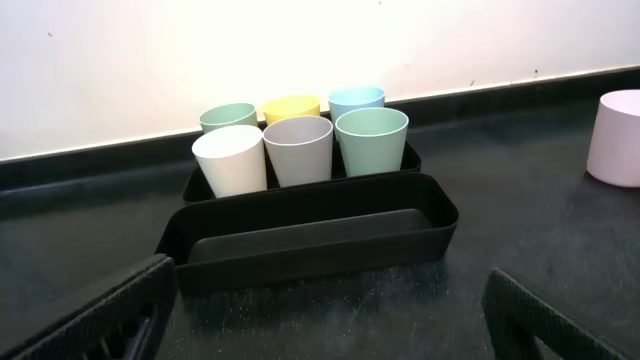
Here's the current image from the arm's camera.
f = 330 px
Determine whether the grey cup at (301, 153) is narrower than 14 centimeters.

Yes.

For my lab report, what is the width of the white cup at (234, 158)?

6.7 centimeters.

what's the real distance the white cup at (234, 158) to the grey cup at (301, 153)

6.8 centimeters.

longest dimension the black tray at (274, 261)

26.7 centimeters.

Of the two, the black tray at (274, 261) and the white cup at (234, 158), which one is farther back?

The white cup.

